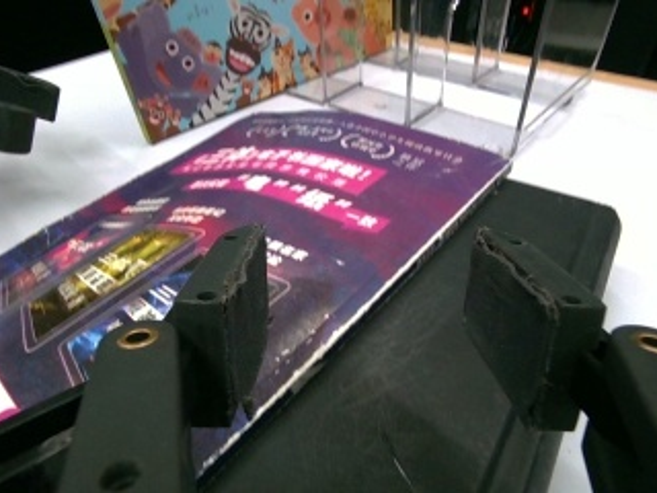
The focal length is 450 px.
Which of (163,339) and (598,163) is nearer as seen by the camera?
(163,339)

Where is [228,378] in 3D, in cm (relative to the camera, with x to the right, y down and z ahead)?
(-1.7, 2.3, 7.8)

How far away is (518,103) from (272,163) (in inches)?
9.16

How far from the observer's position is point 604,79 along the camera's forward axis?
390 millimetres

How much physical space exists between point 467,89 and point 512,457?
32.9 centimetres

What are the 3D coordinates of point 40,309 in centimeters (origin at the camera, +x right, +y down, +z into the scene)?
(-10.6, 2.3, 16.3)

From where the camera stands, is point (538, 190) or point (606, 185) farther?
point (606, 185)

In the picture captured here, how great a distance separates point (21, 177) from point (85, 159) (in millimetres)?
42

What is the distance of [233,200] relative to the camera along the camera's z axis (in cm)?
19.8

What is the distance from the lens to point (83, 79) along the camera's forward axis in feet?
1.474

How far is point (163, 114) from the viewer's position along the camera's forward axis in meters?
0.330

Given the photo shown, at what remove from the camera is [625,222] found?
0.236m

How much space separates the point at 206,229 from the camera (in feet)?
0.600

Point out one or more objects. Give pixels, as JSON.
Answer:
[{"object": "black book", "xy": [473, 339]}]

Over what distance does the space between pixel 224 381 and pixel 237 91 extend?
1.068ft

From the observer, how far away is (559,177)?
271 millimetres

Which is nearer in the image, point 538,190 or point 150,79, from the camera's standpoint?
point 538,190

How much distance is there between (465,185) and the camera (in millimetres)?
191
